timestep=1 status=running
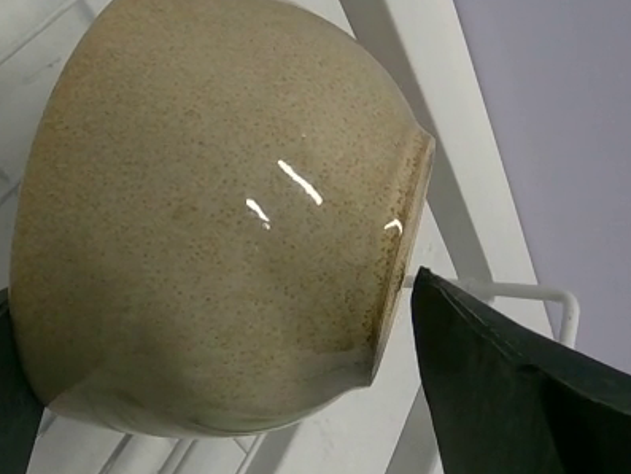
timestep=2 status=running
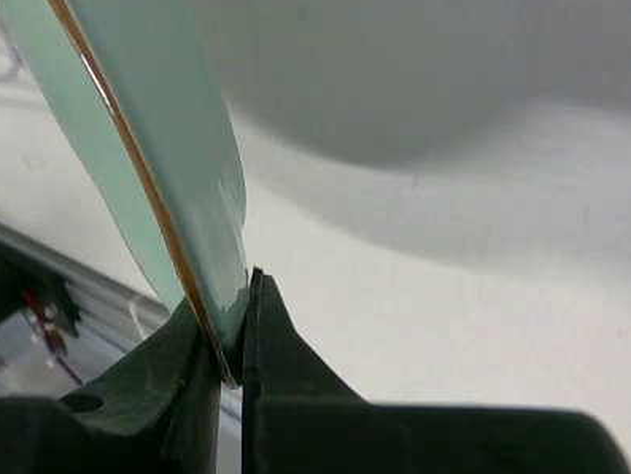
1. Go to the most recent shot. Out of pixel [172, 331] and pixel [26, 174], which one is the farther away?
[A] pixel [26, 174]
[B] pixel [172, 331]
[A] pixel [26, 174]
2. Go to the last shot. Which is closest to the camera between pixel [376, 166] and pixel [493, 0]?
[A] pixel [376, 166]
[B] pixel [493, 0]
[B] pixel [493, 0]
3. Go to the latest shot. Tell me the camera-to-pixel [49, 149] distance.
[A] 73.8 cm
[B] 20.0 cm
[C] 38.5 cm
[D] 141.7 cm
[C] 38.5 cm
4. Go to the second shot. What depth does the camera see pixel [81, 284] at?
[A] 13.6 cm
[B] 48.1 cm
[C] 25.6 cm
[B] 48.1 cm
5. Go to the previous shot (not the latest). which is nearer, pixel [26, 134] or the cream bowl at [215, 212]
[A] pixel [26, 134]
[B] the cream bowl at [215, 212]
[B] the cream bowl at [215, 212]
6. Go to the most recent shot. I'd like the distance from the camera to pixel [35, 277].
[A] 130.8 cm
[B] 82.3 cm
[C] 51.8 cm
[C] 51.8 cm
